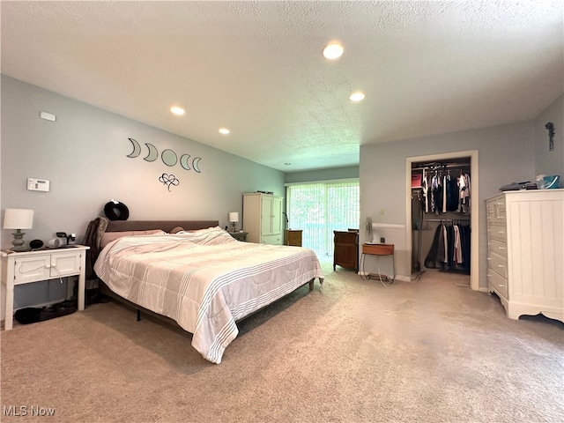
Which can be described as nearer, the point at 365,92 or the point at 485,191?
the point at 365,92

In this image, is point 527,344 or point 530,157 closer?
point 527,344

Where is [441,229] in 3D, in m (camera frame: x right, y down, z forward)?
(3.23, 0.36, 4.57)

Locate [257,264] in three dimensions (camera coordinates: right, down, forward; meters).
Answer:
(-0.25, 0.55, 2.33)

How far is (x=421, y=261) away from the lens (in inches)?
196

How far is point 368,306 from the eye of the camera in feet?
9.38

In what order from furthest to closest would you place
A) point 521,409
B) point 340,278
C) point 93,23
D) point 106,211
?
point 340,278, point 106,211, point 93,23, point 521,409

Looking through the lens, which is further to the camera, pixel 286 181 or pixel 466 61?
pixel 286 181

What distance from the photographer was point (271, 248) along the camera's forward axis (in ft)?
11.3

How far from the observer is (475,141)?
357cm

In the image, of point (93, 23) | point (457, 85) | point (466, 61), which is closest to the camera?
point (93, 23)

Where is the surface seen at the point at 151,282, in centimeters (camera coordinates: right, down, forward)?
(-124, 67, 215)

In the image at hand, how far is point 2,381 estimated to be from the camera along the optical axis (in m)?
1.50

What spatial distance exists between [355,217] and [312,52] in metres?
5.05

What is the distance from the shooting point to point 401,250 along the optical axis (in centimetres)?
409

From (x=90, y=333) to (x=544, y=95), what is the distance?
5.44 meters

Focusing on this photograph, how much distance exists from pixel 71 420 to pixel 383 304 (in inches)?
117

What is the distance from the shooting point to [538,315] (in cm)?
258

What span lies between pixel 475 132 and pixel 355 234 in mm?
2542

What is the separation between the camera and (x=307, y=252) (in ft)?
10.8

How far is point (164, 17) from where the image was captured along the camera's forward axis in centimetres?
164

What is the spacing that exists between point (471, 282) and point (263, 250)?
132 inches

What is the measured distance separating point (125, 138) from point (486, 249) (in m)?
5.75
